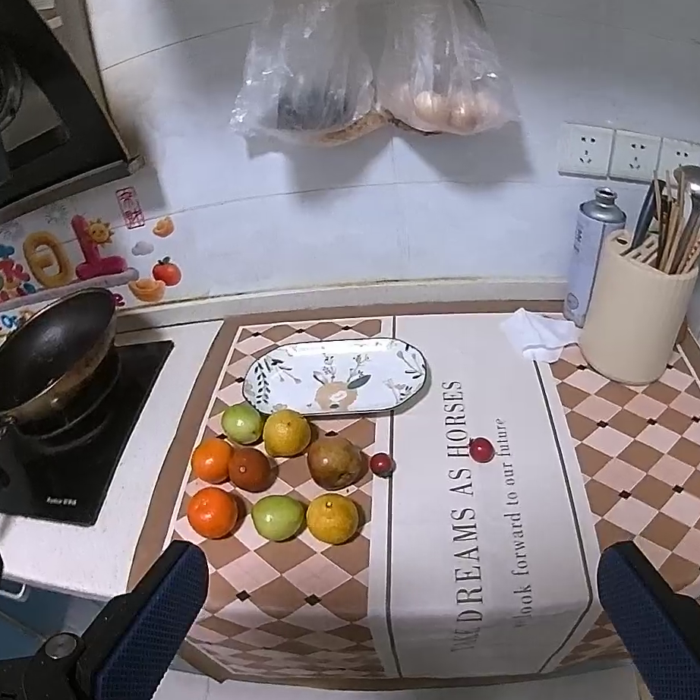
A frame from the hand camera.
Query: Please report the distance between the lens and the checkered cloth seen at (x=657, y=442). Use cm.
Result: Depth: 61 centimeters.
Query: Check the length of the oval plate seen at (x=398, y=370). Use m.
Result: About 0.29 meters, I think.
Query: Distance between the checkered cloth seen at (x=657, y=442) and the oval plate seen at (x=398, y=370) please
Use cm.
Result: Around 40 centimeters.
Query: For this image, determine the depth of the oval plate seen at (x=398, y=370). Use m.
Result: I'd estimate 0.72 meters.
